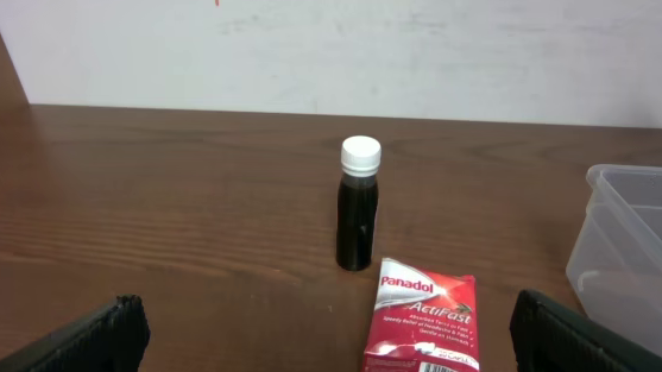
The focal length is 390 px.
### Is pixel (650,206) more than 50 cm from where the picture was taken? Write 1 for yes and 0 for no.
0

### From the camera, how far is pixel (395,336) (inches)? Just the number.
10

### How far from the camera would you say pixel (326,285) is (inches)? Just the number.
13

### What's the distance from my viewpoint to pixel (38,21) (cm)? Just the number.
57

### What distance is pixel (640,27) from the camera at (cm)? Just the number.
52

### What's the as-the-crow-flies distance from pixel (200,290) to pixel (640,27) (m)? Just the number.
0.63

